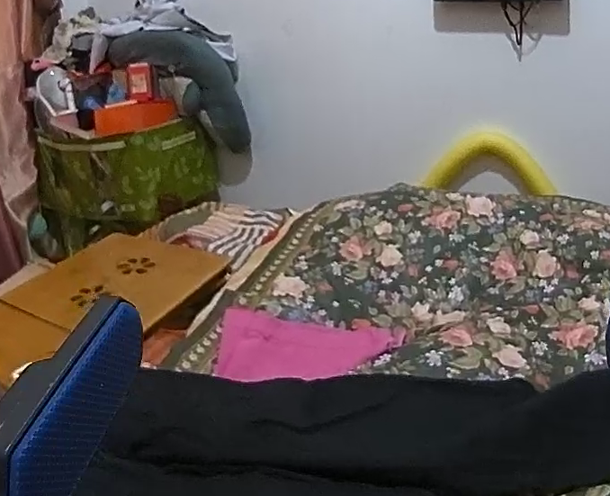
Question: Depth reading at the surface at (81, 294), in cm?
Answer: 97

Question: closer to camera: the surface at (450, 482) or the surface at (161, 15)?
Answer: surface at (450, 482)

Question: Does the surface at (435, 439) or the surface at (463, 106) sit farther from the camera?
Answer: surface at (463, 106)

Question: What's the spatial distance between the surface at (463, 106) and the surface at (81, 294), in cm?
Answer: 123

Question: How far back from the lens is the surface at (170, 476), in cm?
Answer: 46

